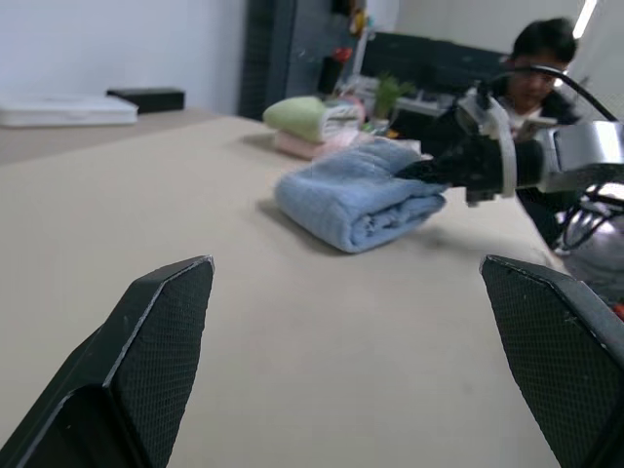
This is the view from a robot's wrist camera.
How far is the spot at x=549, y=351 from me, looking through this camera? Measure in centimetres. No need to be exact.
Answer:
Depth: 7 cm.
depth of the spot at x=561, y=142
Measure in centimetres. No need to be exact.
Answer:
The spot at x=561, y=142 sits about 35 cm away.
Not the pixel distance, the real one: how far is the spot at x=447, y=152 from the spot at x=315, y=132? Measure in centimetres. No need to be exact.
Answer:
Somewhere around 26 cm.
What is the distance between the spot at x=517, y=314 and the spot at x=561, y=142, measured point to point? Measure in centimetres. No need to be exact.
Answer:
Somewhere around 34 cm.
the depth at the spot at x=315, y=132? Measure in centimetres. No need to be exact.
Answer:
Roughly 60 cm.
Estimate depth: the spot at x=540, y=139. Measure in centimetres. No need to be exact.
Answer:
Depth: 36 cm.
